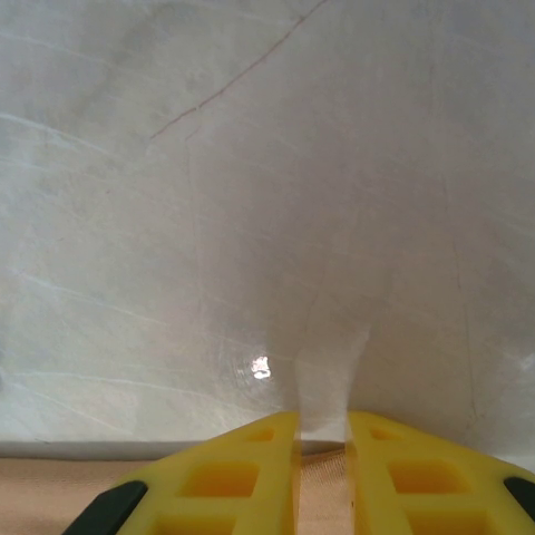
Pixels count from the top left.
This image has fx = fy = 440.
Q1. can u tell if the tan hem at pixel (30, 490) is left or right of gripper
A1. Left

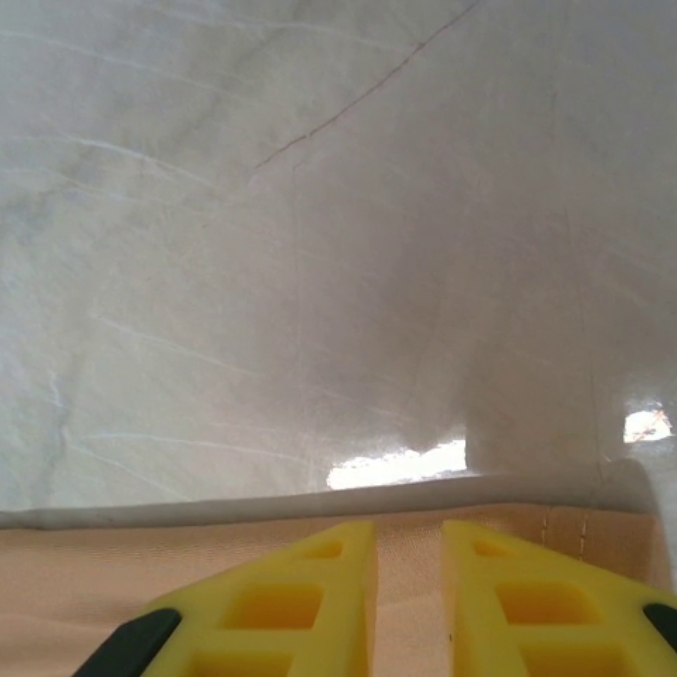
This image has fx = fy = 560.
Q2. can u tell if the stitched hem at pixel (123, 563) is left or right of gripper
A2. Left

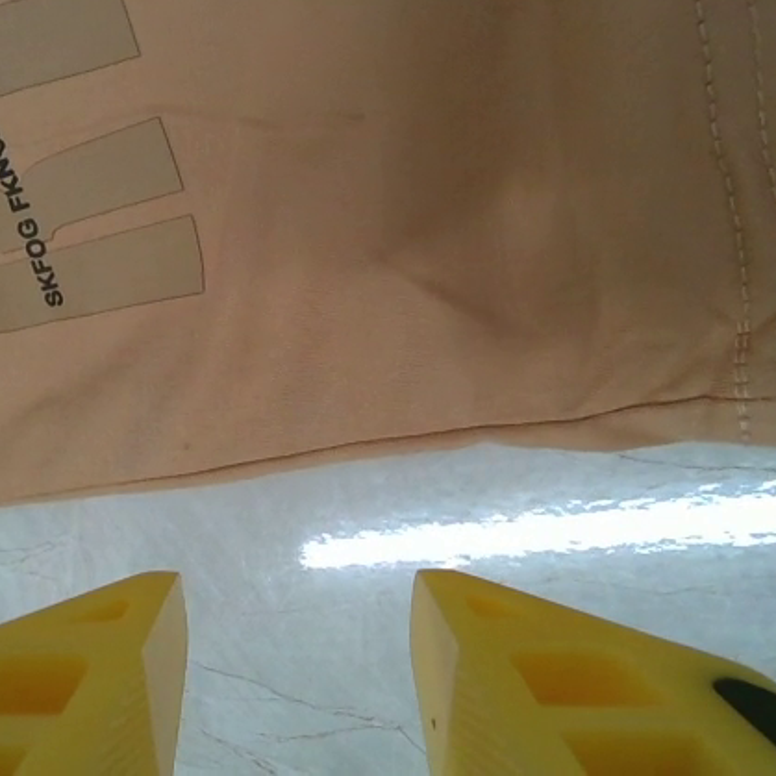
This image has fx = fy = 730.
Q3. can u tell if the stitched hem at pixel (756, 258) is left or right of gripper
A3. Right

